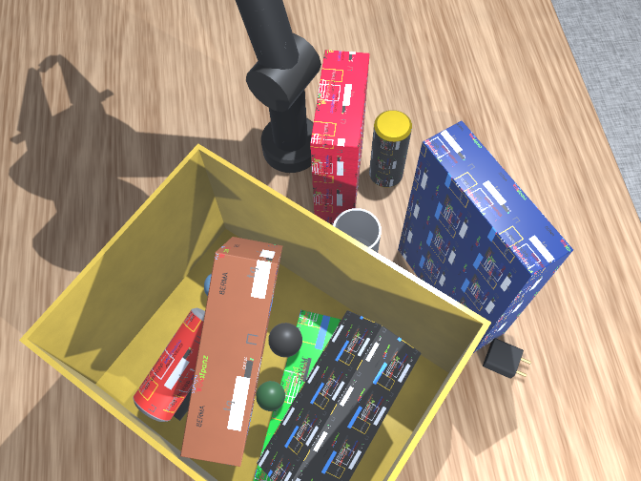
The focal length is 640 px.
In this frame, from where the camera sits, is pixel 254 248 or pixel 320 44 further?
pixel 320 44

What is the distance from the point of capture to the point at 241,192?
0.80 meters

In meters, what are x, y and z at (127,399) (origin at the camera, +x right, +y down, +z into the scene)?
(-0.262, 0.215, 0.859)

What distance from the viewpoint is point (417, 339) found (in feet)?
2.75

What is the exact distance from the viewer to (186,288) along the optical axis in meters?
0.93

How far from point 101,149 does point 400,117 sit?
0.49 meters

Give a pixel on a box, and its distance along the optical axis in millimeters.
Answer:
(231, 350), 607 millimeters

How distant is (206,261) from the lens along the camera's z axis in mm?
945

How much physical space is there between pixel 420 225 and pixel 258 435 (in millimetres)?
347

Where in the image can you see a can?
(172, 371)

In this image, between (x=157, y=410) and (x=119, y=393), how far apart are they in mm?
143

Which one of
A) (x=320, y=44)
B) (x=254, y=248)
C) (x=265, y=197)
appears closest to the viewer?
(x=254, y=248)

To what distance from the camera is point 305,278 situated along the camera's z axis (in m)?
0.92

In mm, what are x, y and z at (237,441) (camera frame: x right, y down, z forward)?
(-81, 195, 617)

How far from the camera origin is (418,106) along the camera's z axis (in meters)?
1.06

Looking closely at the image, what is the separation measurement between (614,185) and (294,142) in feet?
1.64

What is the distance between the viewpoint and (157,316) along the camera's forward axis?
2.982 feet

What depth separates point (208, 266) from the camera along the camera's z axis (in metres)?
0.94

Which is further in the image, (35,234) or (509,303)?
(35,234)
